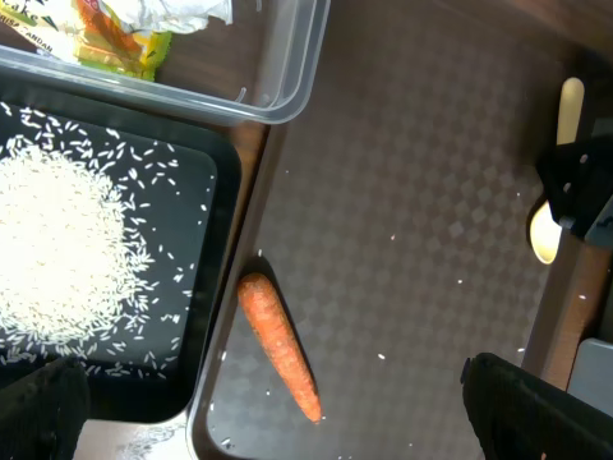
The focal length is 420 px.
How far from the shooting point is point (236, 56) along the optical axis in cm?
28.6

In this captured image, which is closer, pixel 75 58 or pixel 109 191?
pixel 75 58

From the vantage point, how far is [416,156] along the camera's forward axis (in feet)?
1.109

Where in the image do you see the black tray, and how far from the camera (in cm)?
(225, 217), 28.6 cm

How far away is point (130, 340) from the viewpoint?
28.0cm

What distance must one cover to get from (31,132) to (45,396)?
0.751 feet

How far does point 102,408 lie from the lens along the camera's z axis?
9.93 inches

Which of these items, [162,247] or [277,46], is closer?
[277,46]

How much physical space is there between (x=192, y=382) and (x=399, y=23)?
30.6 centimetres

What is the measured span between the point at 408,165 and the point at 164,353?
234mm

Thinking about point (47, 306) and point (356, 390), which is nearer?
point (47, 306)

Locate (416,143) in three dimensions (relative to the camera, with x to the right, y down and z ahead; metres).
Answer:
(0.087, -0.068, 0.337)

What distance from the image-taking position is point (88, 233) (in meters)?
0.264

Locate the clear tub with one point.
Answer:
(289,64)

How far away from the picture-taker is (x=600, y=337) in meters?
0.409

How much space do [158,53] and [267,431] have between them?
0.935ft

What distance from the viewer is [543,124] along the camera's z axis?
14.77 inches

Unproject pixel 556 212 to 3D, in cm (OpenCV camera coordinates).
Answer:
(17.5, -1.2, 30.6)

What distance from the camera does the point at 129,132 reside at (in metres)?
0.266
